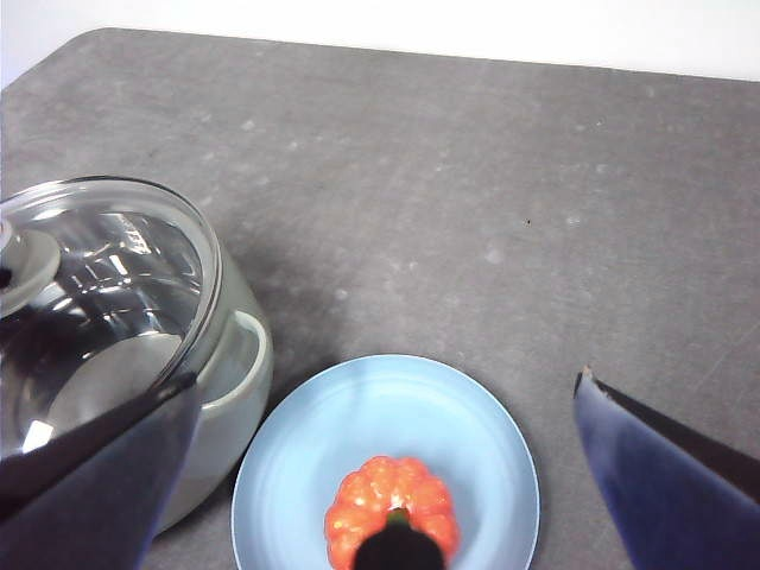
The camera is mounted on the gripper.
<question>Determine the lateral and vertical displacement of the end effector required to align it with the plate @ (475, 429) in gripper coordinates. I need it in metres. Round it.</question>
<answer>Right: 0.06 m; down: 0.16 m</answer>
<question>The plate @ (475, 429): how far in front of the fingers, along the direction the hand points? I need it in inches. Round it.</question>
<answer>8 in</answer>
